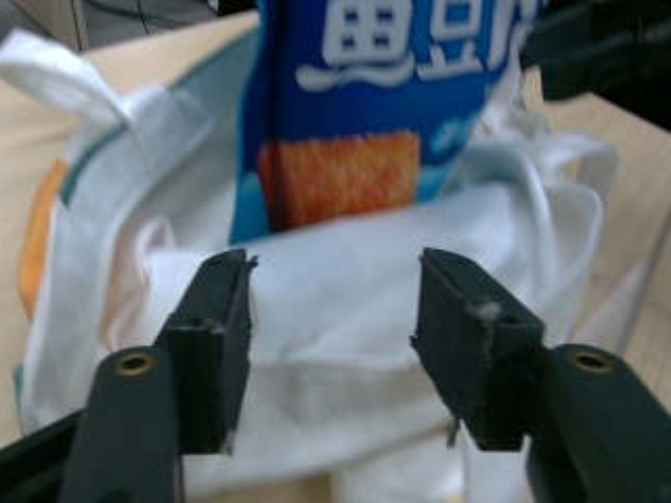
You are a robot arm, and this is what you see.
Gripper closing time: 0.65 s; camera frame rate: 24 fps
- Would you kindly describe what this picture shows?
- A blue snack packet with white characters sits partly in a white cloth bag on a light wooden surface, with the dark jaws of a gripper in the foreground.
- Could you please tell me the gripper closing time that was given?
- The gripper closing time given is 0.65 s.
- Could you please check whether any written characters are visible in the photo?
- Yes, there are.
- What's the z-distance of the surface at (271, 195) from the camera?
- 18.0 centimetres
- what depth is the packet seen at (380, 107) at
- 16.5 centimetres
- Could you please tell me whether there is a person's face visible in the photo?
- No, there is no person's face visible in the photo.
